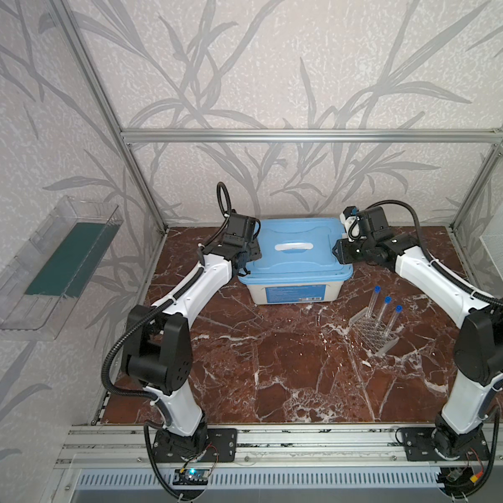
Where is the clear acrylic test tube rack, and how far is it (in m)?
(377, 339), 0.907 m
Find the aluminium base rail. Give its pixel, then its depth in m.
(107, 446), 0.766 m
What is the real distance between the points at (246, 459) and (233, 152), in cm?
88.4
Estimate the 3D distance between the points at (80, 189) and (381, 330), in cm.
93.4
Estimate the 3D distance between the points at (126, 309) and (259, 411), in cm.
57.5
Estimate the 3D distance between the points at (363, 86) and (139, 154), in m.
0.74
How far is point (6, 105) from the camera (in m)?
0.61
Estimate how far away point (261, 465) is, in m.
0.73
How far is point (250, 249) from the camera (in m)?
0.83
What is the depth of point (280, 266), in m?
0.89
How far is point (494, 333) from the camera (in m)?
0.52
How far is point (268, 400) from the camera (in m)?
0.82
